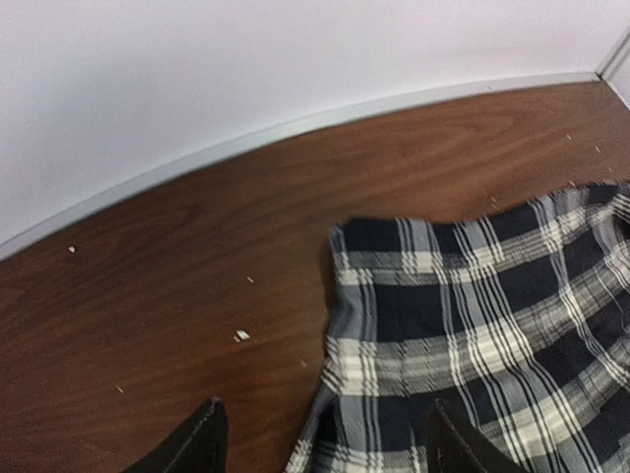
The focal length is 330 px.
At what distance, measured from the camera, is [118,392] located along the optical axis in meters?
0.236

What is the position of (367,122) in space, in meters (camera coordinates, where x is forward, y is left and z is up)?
(0.344, -0.048, 0.136)

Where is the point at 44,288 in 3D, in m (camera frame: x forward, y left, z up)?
(0.267, 0.300, -0.044)

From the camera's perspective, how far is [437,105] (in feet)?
1.184

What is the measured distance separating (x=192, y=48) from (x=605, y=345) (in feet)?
1.543

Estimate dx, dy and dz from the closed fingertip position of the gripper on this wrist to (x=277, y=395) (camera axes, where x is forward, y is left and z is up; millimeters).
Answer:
(150, 38, -65)

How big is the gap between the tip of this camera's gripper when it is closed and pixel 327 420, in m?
0.153

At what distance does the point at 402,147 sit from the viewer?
1.093 feet

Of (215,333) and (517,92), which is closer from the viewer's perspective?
(215,333)

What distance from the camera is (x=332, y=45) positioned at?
282 millimetres

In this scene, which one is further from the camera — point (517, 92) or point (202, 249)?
point (517, 92)

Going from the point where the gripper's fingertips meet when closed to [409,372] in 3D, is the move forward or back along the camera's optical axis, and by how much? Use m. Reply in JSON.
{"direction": "forward", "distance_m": 0.147}

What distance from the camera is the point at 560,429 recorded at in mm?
204

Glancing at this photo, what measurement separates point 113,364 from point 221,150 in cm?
23.9

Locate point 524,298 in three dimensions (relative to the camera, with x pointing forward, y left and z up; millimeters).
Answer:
(265, -185, -47)

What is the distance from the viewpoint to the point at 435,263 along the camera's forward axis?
28.1cm

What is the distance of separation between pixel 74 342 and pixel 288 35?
35.1 centimetres

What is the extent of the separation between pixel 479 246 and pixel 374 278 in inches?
4.26

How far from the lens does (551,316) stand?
255 millimetres

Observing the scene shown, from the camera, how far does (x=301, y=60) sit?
0.286 metres

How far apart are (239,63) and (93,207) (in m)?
0.220

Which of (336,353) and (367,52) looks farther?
(367,52)

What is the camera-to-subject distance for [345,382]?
9.35 inches

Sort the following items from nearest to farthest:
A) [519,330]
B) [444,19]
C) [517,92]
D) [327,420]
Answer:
[327,420], [519,330], [444,19], [517,92]

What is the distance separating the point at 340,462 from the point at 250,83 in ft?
1.098

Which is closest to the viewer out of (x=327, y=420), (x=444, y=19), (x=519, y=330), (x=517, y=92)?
(x=327, y=420)

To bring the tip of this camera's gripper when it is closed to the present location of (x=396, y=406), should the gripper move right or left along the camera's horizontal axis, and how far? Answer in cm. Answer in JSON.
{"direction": "right", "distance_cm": 5.4}
